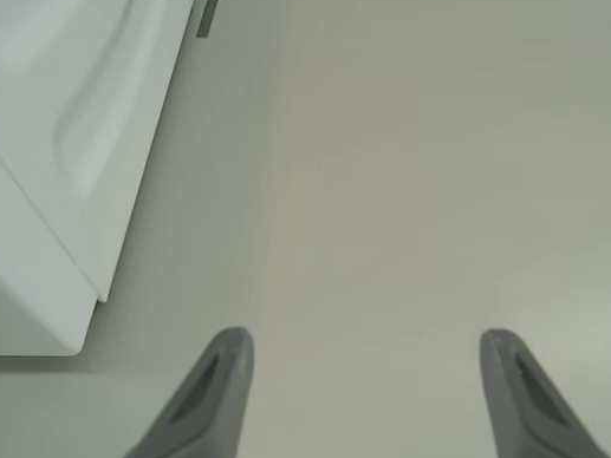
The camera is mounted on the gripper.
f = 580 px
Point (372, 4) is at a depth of 686 mm.
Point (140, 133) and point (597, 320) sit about 379 mm from each other.
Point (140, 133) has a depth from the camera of 500 mm.
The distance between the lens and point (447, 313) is 403 mm.
